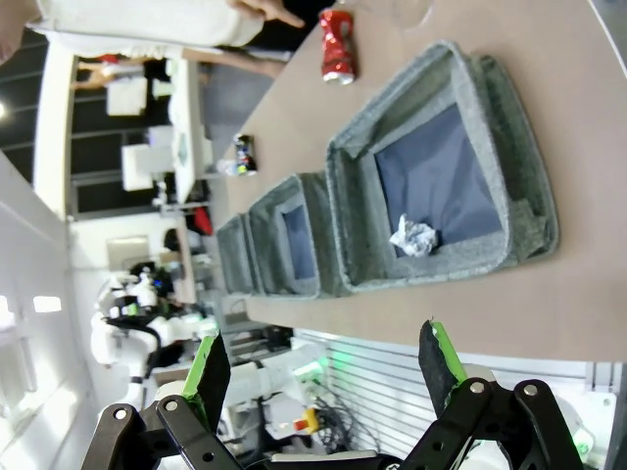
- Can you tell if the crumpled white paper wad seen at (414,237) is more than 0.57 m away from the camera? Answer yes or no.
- No.
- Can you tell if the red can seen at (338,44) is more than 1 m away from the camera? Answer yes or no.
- No.
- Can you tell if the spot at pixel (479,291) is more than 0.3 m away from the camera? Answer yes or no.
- Yes.
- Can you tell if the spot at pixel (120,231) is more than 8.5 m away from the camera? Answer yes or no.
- No.
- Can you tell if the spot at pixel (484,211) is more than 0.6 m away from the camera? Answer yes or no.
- No.
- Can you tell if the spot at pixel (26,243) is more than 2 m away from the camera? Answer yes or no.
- Yes.
